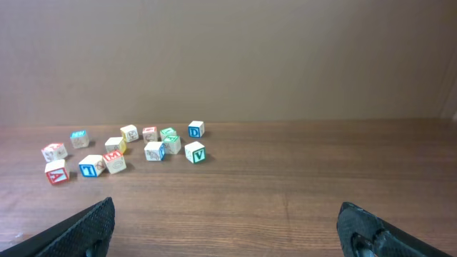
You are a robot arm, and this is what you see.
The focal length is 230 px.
[request] Suppose the green-faced cube at (196, 150) stays put and the red-and-white block at (56, 170) is blown toward it. Would the red-and-white block at (56, 170) drift to the right in the photo?
[reply] yes
[request] Sliding the green-faced cube at (196, 150) straight sideways in the image until it meets the pale whitish block at (54, 153), which direction would it travel: left or right?
[reply] left
[request] If the red-and-white block at (56, 170) is going to bump into the blue-edged cube at (197, 125) by moving sideways, it has to move which way in the picture, left or right?
[reply] right
[request] The arm must reach the pale whitish block at (54, 153), starting from the blue-edged cube at (197, 125); which direction across the image is that, left or right?
[reply] left
[request] After a quarter turn clockwise of the image, which of the blue-edged cube at (197, 125) or the red-and-white block at (56, 170) lies closer to the right edge?
[reply] the blue-edged cube
